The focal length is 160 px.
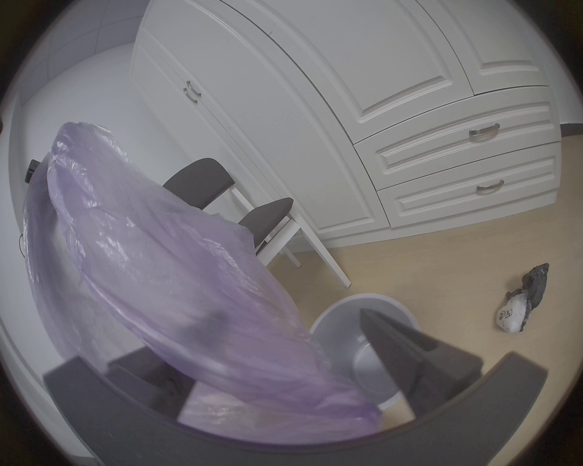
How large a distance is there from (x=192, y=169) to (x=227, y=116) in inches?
10.92

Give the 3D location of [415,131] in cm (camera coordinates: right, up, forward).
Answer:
(34.5, 28.3, 31.8)

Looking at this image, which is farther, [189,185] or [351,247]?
[351,247]

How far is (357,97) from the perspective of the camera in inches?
13.05

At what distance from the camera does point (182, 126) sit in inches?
25.53

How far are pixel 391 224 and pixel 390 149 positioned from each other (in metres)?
0.306

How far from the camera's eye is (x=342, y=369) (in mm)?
331

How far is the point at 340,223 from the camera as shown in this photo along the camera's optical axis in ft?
2.311

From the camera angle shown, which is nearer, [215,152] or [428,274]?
[428,274]

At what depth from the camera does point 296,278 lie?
0.873 m

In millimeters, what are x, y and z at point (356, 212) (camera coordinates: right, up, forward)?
(269, 86, 621)

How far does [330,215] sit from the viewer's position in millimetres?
695

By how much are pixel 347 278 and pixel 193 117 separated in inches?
40.73

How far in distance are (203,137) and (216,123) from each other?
14.6 cm

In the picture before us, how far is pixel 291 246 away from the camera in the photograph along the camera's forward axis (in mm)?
1037

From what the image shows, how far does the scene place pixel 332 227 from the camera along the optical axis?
74.5 cm

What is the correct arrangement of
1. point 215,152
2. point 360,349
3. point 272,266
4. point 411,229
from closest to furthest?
point 360,349
point 411,229
point 215,152
point 272,266

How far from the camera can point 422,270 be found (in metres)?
0.450

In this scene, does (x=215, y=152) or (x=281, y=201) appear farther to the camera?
(x=215, y=152)

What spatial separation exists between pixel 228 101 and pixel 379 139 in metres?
0.566

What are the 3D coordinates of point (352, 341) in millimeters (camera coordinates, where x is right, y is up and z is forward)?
(168, -298, 369)

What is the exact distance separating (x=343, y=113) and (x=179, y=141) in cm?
93.2

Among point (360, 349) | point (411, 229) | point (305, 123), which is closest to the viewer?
point (360, 349)
